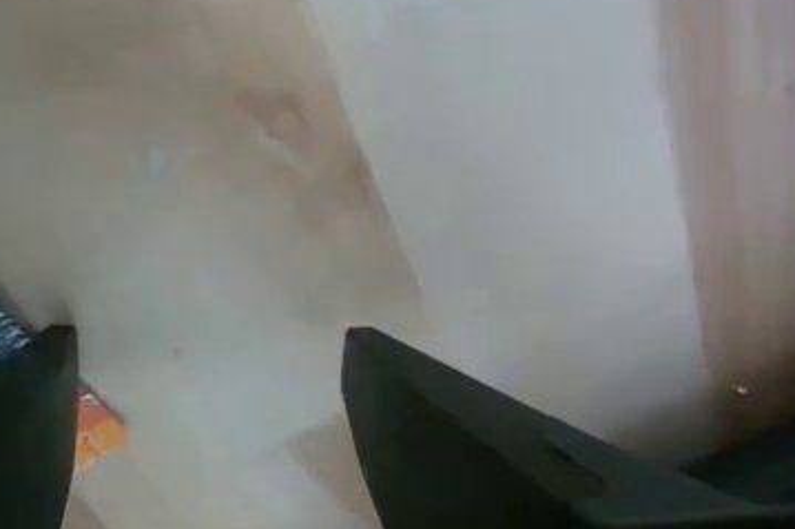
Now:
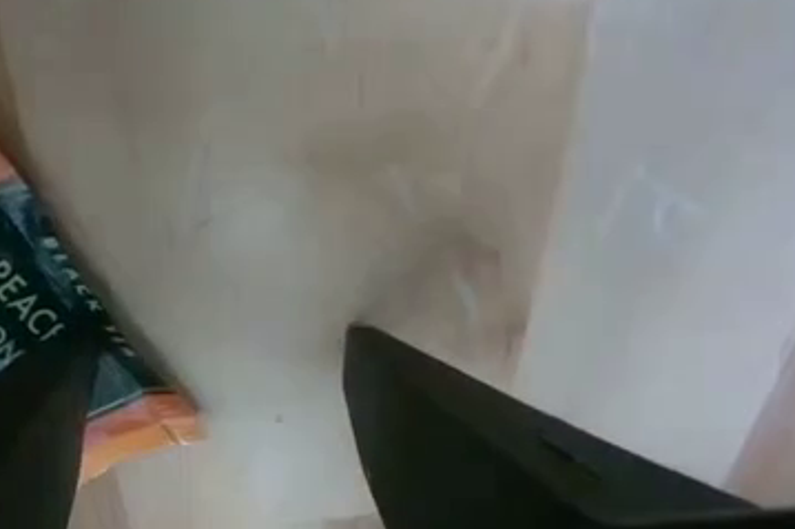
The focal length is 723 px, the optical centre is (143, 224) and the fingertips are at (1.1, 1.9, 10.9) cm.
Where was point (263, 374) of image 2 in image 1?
[145, 303]
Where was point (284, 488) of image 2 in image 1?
[229, 424]
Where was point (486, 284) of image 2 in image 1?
[294, 132]
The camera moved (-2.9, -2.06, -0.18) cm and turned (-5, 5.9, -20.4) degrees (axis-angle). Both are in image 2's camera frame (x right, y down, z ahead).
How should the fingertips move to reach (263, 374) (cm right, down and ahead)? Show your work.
In image 1: (145, 303)
Lens distortion: small
Corrected for the turn = (145, 303) rotated by (5, -5.9, 20.4) degrees = (55, 224)
Parallax in x = 55 - 263 = -208 px
Pixels from centre = 55 - 143 = -88 px
Depth = (focal length * move right - pixels from centre * move ahead) / parallax = (723 * (-2.9) - (-88) * (-0.18)) / (-208) = (-2096.7 - 15.84) / (-208) = -2112.54 / (-208) = 10.2 cm
Right of the camera = (x - centre x) * depth / focal length = (263 - 143) * 10.2 / 723 = 1.7 cm
Down from the camera = (y - centre y) * depth / focal length = (374 - 224) * 10.2 / 723 = 2.1 cm
Offset = (right, down, depth) - fingertips = (1.7, 2.1, 10.2) - (1.1, 1.9, 10.9) = (0.6, 0.2, -0.7) cm
If I closed now, would that point be between the fingertips? yes
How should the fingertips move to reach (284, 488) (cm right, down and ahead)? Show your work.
In image 1: (229, 424)
Lens distortion: small
Corrected for the turn = (229, 424) rotated by (5, -5.9, 20.4) degrees = (92, 362)
Parallax in x = 92 - 284 = -192 px
Pixels from centre = 92 - 143 = -51 px
Depth = (focal length * move right - pixels from centre * move ahead) / parallax = (723 * (-2.9) - (-51) * (-0.18)) / (-192) = (-2096.7 - 9.18) / (-192) = -2105.88 / (-192) = 11.0 cm
Right of the camera = (x - centre x) * depth / focal length = (284 - 143) * 11.0 / 723 = 2.1 cm
Down from the camera = (y - centre y) * depth / focal length = (488 - 224) * 11.0 / 723 = 4.0 cm
Offset = (right, down, depth) - fingertips = (2.1, 4.0, 11.0) - (1.1, 1.9, 10.9) = (1.0, 2.1, 0.1) cm
If I closed now, would that point be between the fingertips? no
